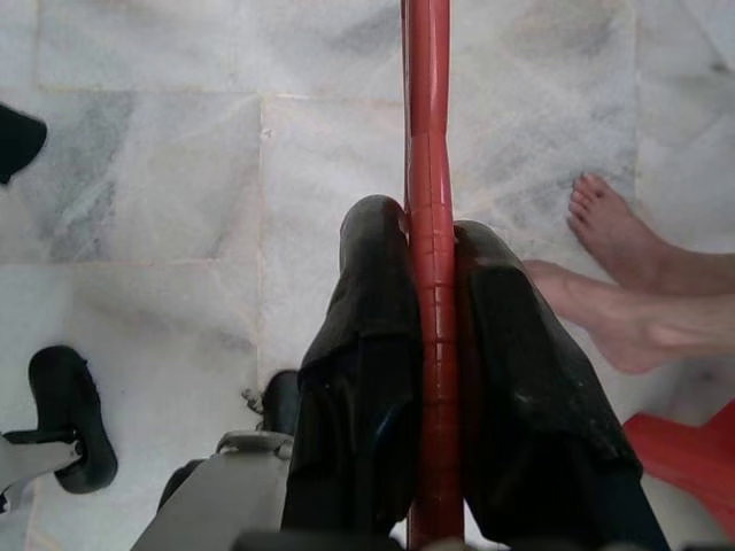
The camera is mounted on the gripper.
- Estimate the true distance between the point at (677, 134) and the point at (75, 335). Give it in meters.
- ~0.939 meters
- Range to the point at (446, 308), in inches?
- ~2.9 inches
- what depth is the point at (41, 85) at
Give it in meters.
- ~0.634 meters
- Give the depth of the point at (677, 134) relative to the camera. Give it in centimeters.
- ~74.6 centimeters
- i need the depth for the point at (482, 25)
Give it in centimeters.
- ~71.9 centimeters
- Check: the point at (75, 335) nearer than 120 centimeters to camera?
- yes
